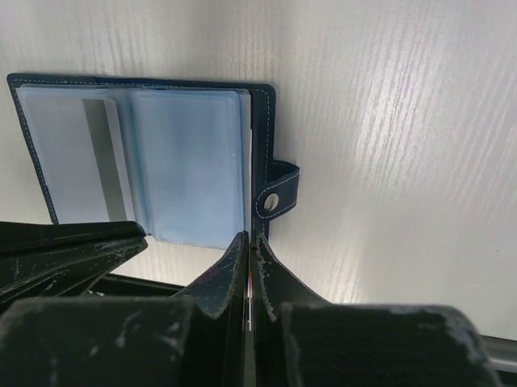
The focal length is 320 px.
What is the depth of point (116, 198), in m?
0.200
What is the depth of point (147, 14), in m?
0.160
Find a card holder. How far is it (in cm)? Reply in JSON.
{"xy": [171, 156], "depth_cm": 17.8}
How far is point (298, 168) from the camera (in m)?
0.180
